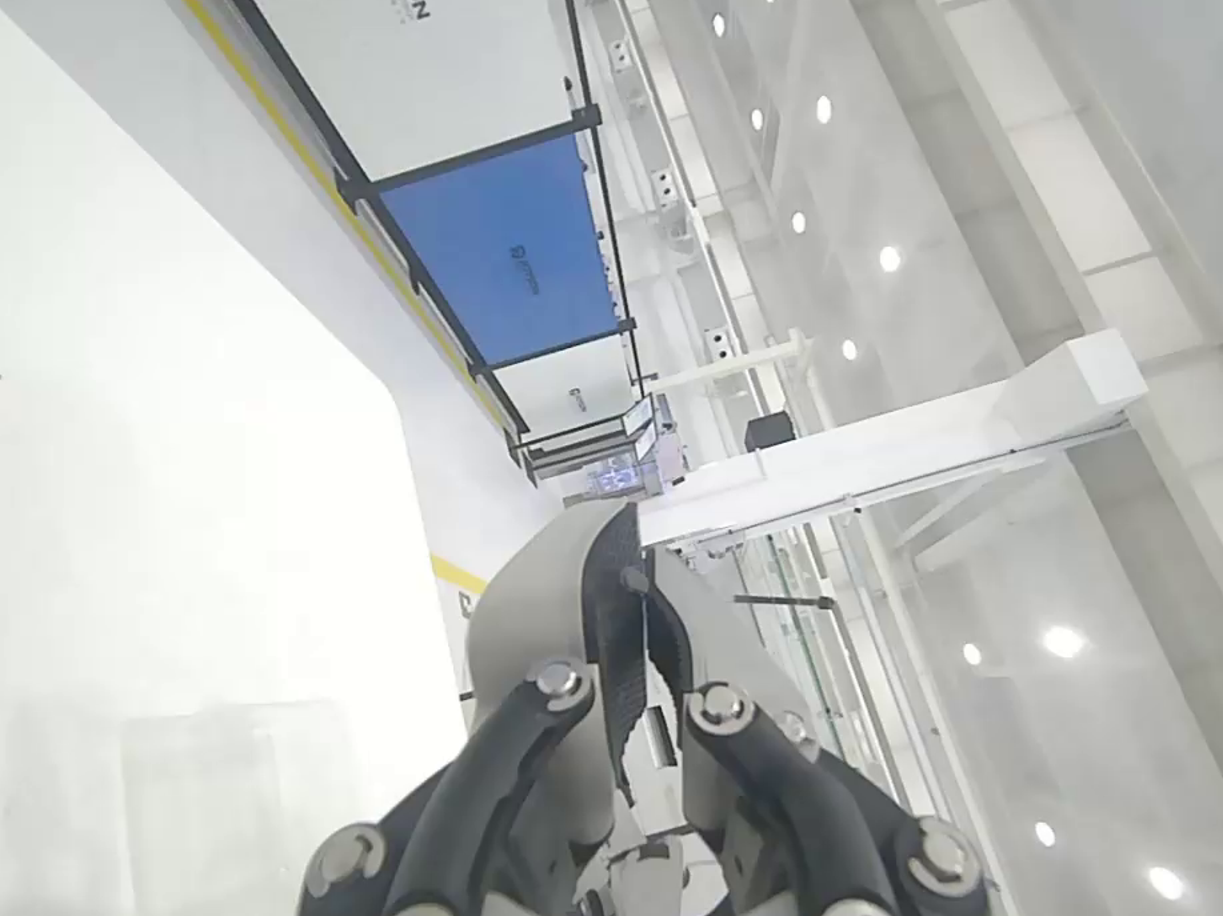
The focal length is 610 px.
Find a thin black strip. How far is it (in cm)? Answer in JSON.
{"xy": [582, 119], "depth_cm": 231.6}
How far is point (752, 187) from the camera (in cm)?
504.2
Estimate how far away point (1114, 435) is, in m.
2.851
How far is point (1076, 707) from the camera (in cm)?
336.0
